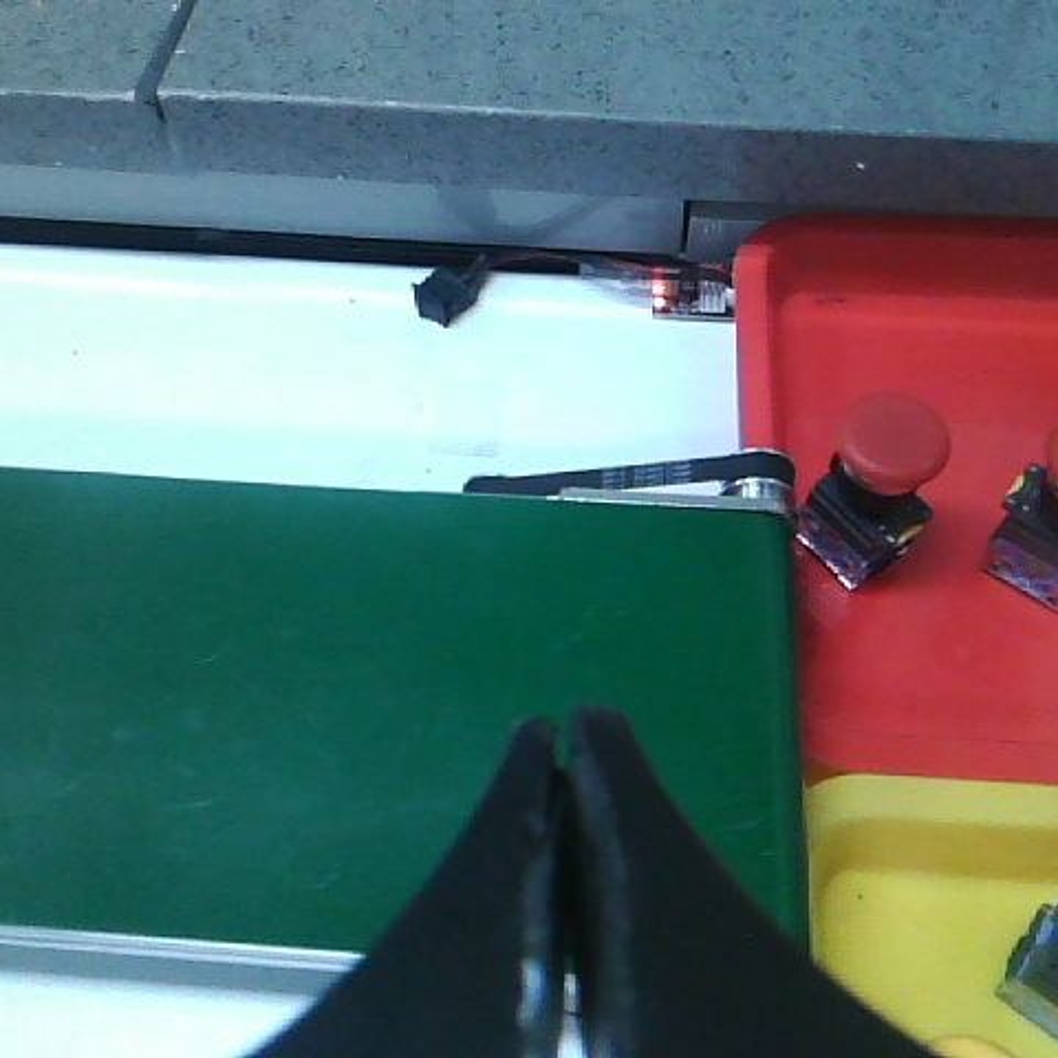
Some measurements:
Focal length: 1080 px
Query: From the gripper camera's point of view, where exactly is the red button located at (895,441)? Please answer with x, y, z in cm using the axes x right, y down, z forward.
Result: 11.3, -2.1, 36.5
